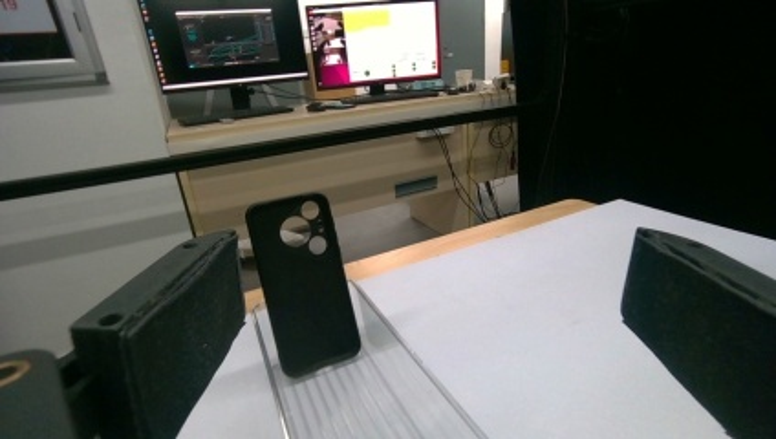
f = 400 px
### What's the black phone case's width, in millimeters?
approximately 77 mm

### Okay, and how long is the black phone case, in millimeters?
approximately 165 mm

